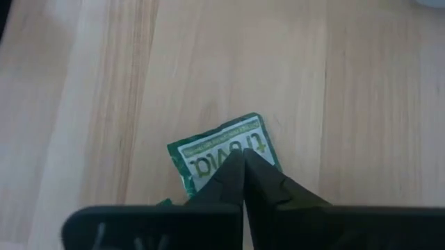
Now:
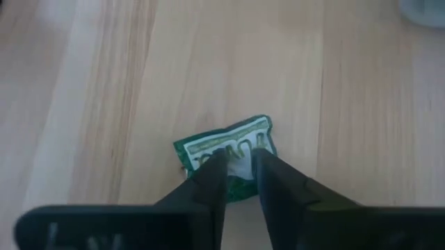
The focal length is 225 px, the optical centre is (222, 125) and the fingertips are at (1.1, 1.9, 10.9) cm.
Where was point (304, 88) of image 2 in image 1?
[306, 83]
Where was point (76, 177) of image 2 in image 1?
[86, 177]
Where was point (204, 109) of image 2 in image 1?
[207, 105]
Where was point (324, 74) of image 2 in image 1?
[327, 67]
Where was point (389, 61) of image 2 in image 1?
[395, 50]
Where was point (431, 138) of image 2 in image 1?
[437, 129]
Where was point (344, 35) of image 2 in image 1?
[348, 27]
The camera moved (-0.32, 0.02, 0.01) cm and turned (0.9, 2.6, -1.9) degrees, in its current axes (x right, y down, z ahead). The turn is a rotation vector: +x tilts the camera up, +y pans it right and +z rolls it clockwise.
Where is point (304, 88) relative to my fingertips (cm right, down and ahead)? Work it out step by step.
In image 1: (306, 83)
Lens distortion: small
Corrected for the turn = (306, 83) rotated by (-0.9, -2.6, 1.9) degrees = (296, 90)
Shift in x = 296 - 304 = -8 px, too small to triangulate
Estimated depth ≈ 10.5 cm
Right of the camera = (x - centre x) × depth / focal length = (304 - 222) × 10.5 / 225 = 3.8 cm
Down from the camera = (y - centre y) × depth / focal length = (88 - 125) × 10.5 / 225 = -1.7 cm
From the fingertips = (right, down, depth) - fingertips = (3.8, -1.7, 10.5) - (1.1, 1.9, 10.9) = (2.7, -3.6, -0.4) cm
Would the fingertips close on that exact spot? no
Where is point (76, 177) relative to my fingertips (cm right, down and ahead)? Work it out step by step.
In image 1: (86, 177)
Lens distortion: small
Corrected for the turn = (86, 177) rotated by (-0.9, -2.6, 1.9) degrees = (69, 177)
Shift in x = 69 - 76 = -7 px, too small to triangulate
Estimated depth ≈ 10.2 cm
Right of the camera = (x - centre x) × depth / focal length = (76 - 222) × 10.2 / 225 = -6.6 cm
Down from the camera = (y - centre y) × depth / focal length = (177 - 125) × 10.2 / 225 = 2.4 cm
From the fingertips = (right, down, depth) - fingertips = (-6.6, 2.4, 10.2) - (1.1, 1.9, 10.9) = (-7.7, 0.5, -0.7) cm
Would the fingertips close on that exact spot? no
